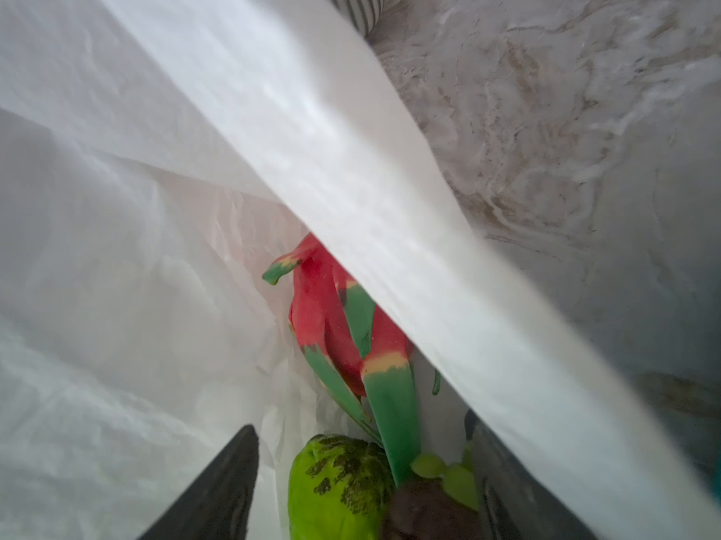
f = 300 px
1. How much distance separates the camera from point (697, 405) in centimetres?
18.5 cm
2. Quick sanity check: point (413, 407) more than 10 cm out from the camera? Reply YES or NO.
YES
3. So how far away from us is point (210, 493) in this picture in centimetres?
6.8 cm
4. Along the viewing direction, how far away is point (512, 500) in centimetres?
6.9 cm
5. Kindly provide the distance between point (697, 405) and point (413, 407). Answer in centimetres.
18.0 cm
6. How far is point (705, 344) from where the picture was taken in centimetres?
19.1 cm
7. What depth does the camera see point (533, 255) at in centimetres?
23.6 cm
